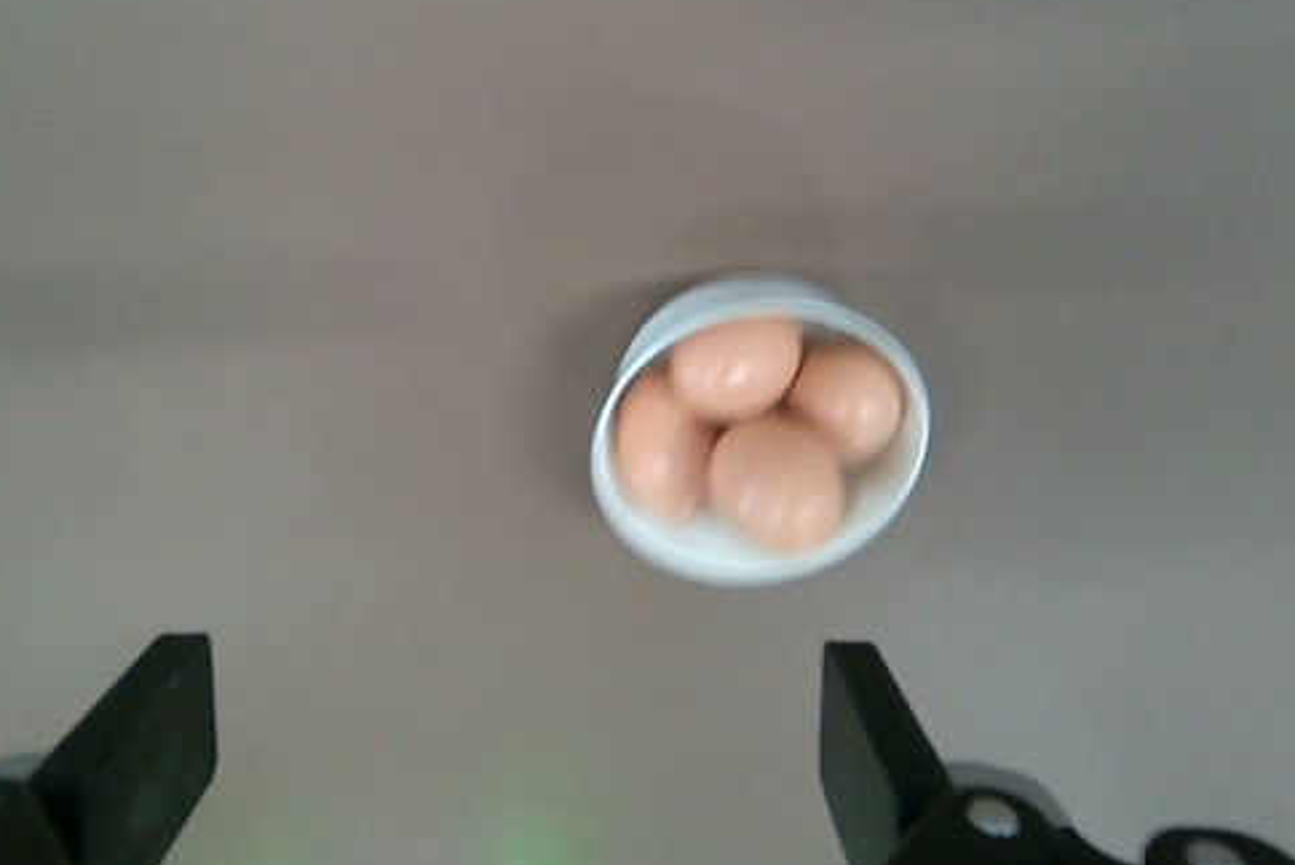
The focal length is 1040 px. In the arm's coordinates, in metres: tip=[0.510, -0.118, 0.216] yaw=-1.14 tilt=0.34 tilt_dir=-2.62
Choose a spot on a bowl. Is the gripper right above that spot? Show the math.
Bowl: at (705, 550)
Spot straight below the gripper: (536, 178)
Offset right in the image ≈ 0.059 m
Offset up in the image ≈ -0.136 m
Image right, in the arm's axes = (cos(yaw), sin(yaw)) = (cos(-1.14), sin(-1.14)) = (0.418, -0.909)
Image up, in the arm's axes = (-sin(yaw), cos(yaw)) = (0.909, 0.418)
Move = offset right * image right + offset up * image up = 0.059 * (0.418, -0.909) + (-0.136) * (0.909, 0.418) = (-0.099, -0.110) m
Goal = tip + move = (0.510, -0.118) + (-0.099, -0.110) = (0.411, -0.228) m
Distance to move = sqrt((-0.099)^2 + (-0.110)^2) = 0.148 m
Lined up (within 0.02 m)? 0.148 >= 0.02, so no
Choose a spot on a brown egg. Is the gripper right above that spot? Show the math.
Brown egg: at (777, 483)
Spot straight below the gripper: (536, 178)
Offset right in the image ≈ 0.076 m
Offset up in the image ≈ -0.083 m
Image right, in the arm's axes = (cos(yaw), sin(yaw)) = (cos(-1.14), sin(-1.14)) = (0.418, -0.909)
Image up, in the arm's axes = (-sin(yaw), cos(yaw)) = (0.909, 0.418)
Move = offset right * image right + offset up * image up = 0.076 * (0.418, -0.909) + (-0.083) * (0.909, 0.418) = (-0.044, -0.104) m
Goal = tip + move = (0.510, -0.118) + (-0.044, -0.104) = (0.466, -0.222) m
Distance to move = sqrt((-0.044)^2 + (-0.104)^2) = 0.113 m
Lined up (within 0.02 m)? 0.113 >= 0.02, so no
